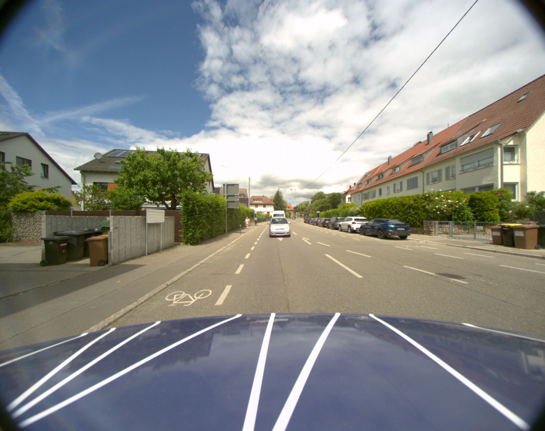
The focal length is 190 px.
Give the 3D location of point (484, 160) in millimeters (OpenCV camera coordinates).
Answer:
(17898, -4794, 16223)

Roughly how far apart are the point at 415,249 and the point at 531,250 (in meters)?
4.08

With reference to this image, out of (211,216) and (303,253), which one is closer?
(303,253)

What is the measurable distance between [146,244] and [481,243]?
56.6 feet

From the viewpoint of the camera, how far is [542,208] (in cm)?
1377

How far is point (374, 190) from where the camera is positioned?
3868 cm

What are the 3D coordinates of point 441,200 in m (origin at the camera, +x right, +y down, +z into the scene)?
(12.32, -1.27, 14.05)

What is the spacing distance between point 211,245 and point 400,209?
53.6ft

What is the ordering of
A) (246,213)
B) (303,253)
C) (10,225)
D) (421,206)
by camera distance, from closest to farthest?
(303,253) → (10,225) → (421,206) → (246,213)

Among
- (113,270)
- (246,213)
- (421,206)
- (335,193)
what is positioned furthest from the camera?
(335,193)

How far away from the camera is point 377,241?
44.1ft

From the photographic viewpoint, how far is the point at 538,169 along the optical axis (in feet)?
47.2

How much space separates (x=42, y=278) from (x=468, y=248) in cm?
1700

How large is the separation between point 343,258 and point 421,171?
25.6 metres

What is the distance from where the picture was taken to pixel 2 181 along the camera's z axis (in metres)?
14.1

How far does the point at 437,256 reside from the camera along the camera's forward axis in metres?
8.42

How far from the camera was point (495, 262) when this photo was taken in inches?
284

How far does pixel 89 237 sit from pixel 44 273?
5.62 feet

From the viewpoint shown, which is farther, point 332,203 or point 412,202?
point 332,203

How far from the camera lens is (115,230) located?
6.47 meters

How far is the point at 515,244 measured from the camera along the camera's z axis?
8599 millimetres

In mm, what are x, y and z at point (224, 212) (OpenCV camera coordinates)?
(-4191, -435, 16215)

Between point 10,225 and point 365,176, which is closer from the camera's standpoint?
point 10,225
